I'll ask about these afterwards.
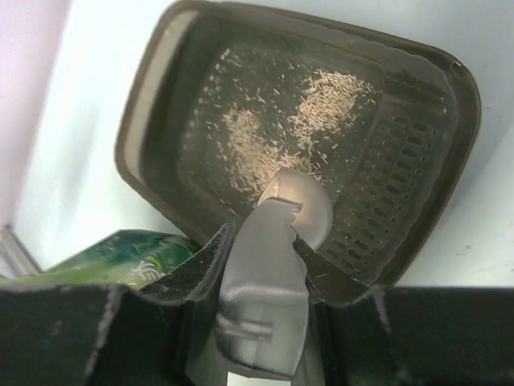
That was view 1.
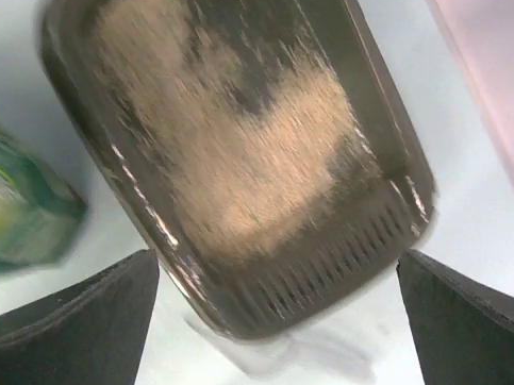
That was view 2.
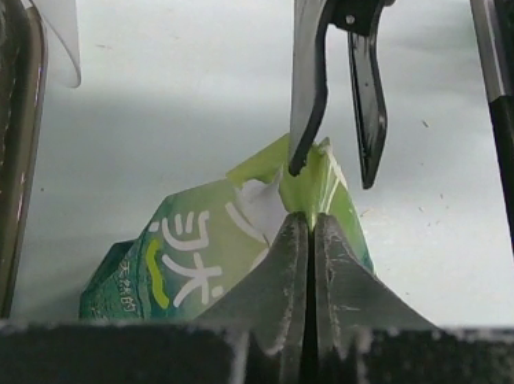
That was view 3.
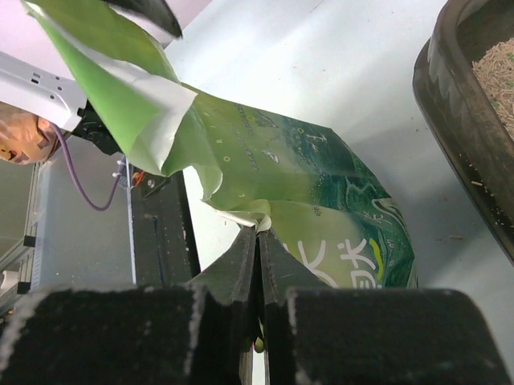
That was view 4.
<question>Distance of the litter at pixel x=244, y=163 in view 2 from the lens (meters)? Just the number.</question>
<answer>0.421</answer>
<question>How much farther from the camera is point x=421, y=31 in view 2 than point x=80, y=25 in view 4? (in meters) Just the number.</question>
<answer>0.321</answer>
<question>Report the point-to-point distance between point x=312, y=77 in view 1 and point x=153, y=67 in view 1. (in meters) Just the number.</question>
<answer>0.184</answer>
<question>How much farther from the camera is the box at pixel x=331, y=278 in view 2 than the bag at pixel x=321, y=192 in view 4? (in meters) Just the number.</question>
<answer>0.175</answer>
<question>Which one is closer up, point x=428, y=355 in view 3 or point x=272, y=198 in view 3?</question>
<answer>point x=428, y=355 in view 3</answer>
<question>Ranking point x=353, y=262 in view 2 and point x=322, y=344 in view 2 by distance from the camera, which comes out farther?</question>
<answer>point x=322, y=344 in view 2</answer>
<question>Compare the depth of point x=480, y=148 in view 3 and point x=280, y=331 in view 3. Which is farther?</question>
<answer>point x=480, y=148 in view 3</answer>
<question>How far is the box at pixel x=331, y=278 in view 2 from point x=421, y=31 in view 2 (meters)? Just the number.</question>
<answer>0.298</answer>
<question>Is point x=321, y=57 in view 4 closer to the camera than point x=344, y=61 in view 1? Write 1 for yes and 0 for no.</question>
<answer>0</answer>
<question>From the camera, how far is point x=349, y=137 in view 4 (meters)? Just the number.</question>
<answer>0.367</answer>
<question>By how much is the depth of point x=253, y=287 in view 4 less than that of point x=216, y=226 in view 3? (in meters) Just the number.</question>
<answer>0.086</answer>
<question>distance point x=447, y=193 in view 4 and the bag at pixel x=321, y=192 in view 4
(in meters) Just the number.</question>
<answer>0.158</answer>
